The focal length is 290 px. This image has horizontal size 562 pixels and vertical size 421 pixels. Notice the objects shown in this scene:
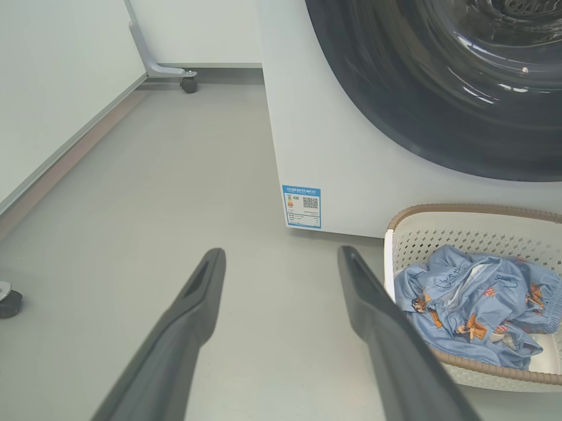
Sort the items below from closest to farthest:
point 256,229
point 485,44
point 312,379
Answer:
point 485,44 < point 312,379 < point 256,229

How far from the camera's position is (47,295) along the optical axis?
1.663 ft

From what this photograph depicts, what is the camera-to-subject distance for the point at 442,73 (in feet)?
0.86

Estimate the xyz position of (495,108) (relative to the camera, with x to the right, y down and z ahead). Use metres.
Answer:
(0.204, -0.097, 0.271)

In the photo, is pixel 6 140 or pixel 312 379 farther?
pixel 6 140

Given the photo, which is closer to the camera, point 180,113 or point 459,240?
point 459,240

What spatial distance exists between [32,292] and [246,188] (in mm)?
443

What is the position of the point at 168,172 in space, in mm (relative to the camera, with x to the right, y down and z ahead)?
(-268, -92, 679)

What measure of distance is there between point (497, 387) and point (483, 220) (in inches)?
7.59

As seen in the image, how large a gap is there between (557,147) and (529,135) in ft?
0.09

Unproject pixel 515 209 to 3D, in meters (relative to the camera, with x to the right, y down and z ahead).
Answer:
(0.292, -0.002, 0.361)

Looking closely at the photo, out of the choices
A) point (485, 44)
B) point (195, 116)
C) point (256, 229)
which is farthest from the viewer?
point (195, 116)

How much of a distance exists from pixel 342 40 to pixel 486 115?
157 mm

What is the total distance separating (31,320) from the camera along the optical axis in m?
0.48

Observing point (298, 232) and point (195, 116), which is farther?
point (195, 116)

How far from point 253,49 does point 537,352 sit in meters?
0.84

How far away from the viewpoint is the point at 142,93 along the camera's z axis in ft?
3.02

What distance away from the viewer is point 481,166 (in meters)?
0.30

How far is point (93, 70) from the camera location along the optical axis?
722 millimetres

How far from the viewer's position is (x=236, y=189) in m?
0.62

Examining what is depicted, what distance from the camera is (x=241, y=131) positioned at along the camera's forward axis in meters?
0.75

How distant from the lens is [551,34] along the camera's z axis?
24.2 cm

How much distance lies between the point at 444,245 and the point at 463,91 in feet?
0.73
